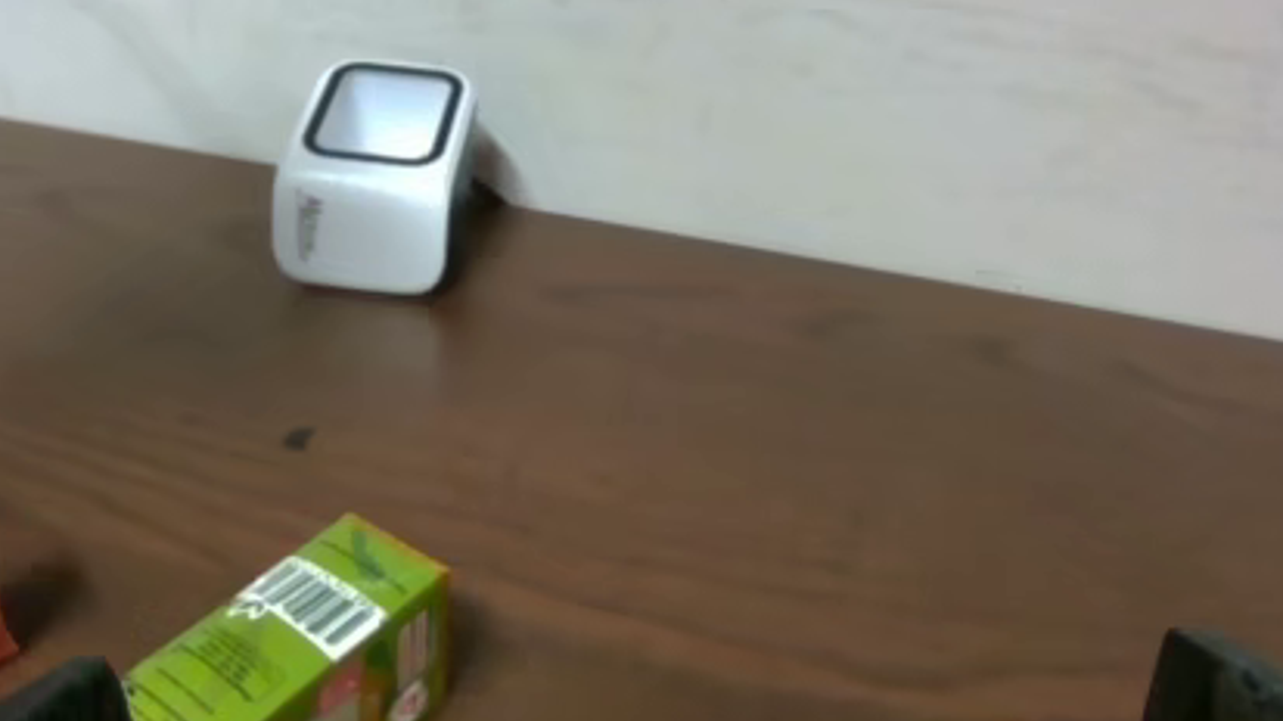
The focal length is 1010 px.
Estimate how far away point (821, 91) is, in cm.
53.9
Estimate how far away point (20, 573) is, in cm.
32.2
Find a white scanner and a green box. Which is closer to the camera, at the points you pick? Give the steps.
White scanner: pixel (374, 163), depth ≈ 48.3 cm
Green box: pixel (287, 694), depth ≈ 22.1 cm
Depths: 22.1 < 48.3
Answer: green box
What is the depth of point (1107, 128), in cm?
51.6
